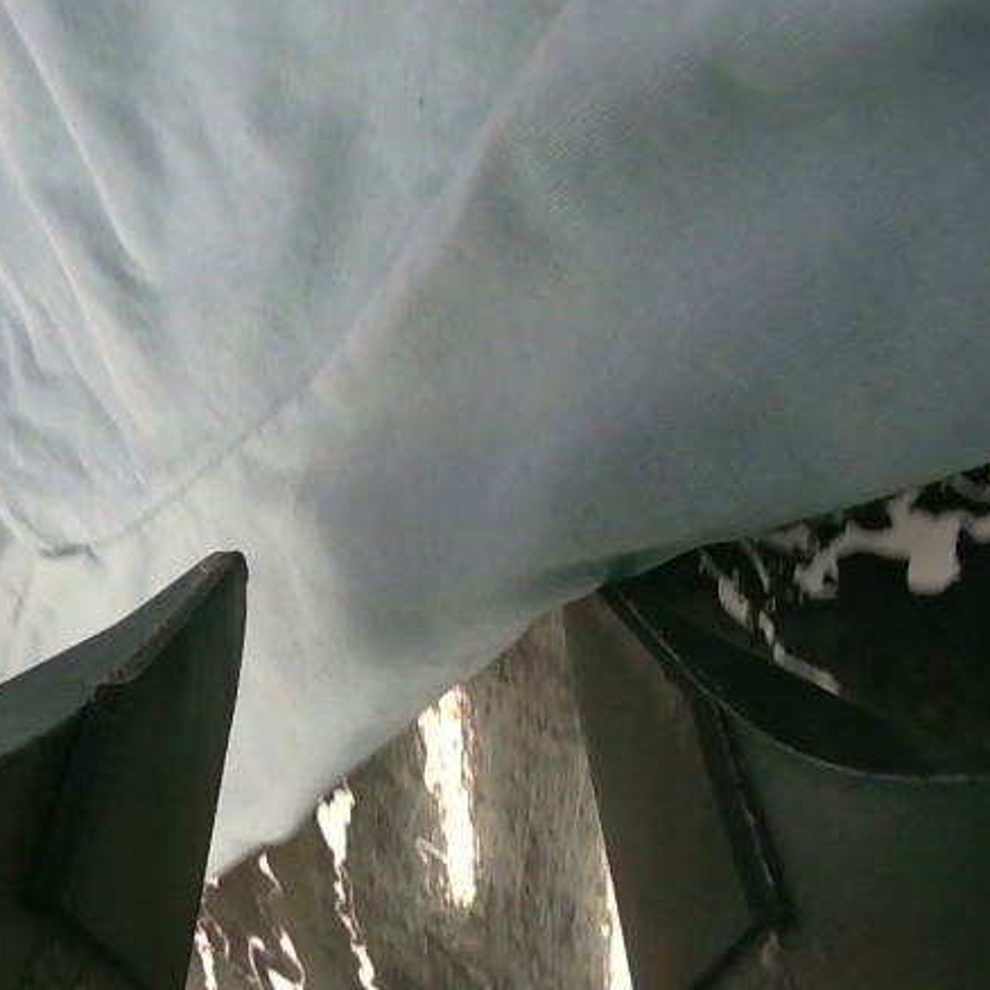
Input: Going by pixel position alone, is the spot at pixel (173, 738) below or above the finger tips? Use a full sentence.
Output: In the image, the spot at pixel (173, 738) is below the finger tips.
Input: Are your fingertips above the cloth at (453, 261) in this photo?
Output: No.
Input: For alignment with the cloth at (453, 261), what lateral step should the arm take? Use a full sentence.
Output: The lateral move that lines the hand up with the cloth at (453, 261) is 8mm right.
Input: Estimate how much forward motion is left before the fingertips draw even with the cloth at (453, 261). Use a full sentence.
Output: The forward distance from the fingertips along the tool axis to the cloth at (453, 261) is 28mm.
